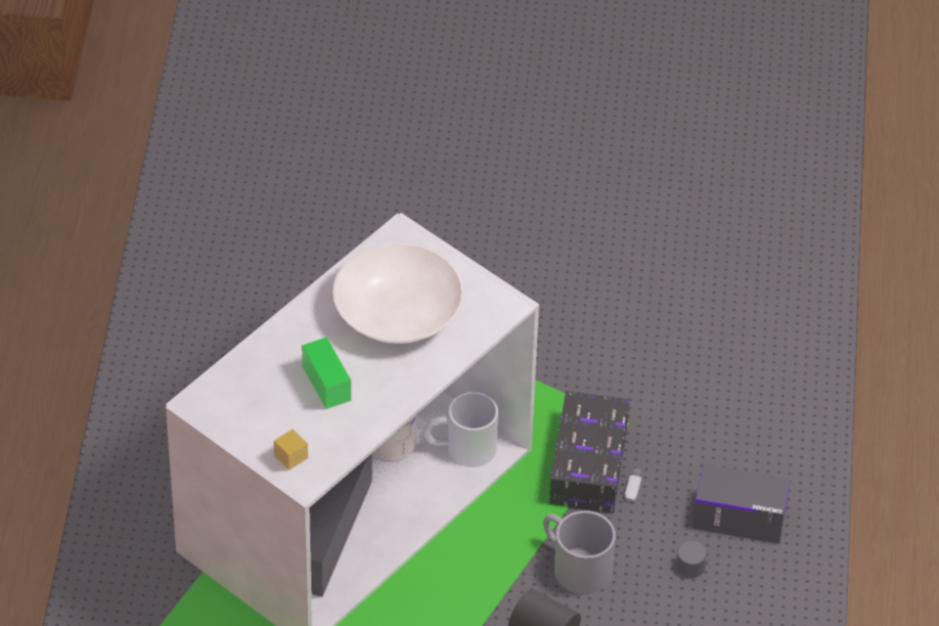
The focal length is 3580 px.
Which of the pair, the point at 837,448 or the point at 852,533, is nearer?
the point at 837,448

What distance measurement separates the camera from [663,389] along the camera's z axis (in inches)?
210.82

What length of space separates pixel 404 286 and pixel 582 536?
0.450m

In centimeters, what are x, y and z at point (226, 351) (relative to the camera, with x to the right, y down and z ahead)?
(-36.5, 5.8, 538.8)

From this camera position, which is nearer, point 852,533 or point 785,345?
point 785,345

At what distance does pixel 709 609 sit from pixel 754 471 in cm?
26.2

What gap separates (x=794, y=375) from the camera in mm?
5378

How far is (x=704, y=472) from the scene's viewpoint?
5.162 m

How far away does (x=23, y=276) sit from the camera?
6.632 meters

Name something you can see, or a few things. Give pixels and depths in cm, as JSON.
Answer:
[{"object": "cube", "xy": [290, 449], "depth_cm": 480.4}]

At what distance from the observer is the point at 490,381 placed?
17.132 feet

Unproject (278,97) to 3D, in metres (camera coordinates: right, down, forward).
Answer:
(-0.306, -0.345, 5.737)

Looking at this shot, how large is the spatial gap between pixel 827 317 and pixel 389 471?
28.90 inches

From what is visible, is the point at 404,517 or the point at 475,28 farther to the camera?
the point at 475,28

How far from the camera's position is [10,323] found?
258.13 inches

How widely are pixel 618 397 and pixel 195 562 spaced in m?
0.669

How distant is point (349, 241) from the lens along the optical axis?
5.538 m

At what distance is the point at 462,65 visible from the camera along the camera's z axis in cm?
579.2
